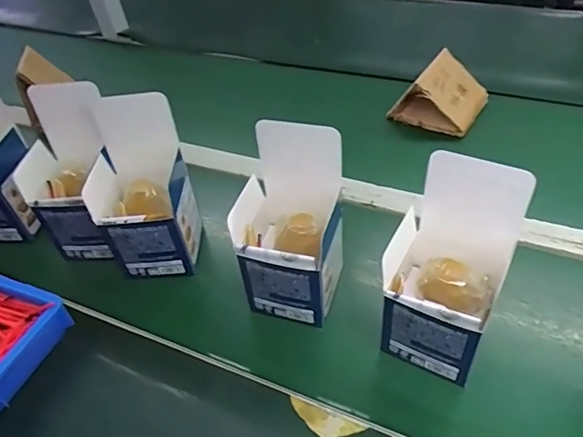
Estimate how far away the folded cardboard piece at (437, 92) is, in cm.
71.1
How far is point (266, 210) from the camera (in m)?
0.428
